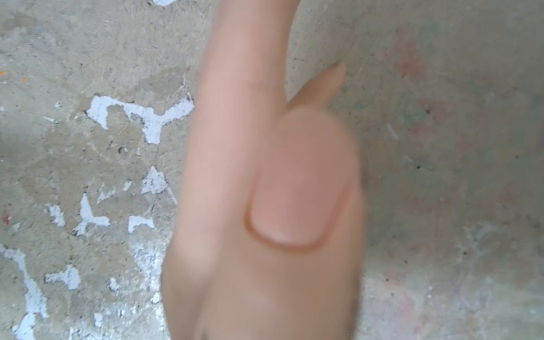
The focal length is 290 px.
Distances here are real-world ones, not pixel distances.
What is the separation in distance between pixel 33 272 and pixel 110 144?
3.48 inches

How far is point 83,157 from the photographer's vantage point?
15.2 centimetres

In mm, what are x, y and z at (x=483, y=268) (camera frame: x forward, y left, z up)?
(148, -95, -42)

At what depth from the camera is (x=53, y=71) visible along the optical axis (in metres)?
0.150

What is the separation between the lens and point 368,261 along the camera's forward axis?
0.151 m

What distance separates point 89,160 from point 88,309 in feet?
0.265

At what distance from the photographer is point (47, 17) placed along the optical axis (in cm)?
14.8

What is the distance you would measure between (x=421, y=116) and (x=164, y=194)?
133 mm

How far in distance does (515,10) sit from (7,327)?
1.024 feet

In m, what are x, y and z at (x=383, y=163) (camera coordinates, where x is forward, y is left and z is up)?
(0.147, -0.052, 0.003)

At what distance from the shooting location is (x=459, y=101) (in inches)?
5.68

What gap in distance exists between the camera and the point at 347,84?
0.478 ft

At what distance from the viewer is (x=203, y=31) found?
5.74 inches

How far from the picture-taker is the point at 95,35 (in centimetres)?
14.8

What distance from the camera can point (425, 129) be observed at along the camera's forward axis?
0.478 ft

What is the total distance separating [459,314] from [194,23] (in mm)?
185

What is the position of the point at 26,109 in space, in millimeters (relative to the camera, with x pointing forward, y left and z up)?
(152, 146, 33)

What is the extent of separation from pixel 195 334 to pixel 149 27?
0.465 ft
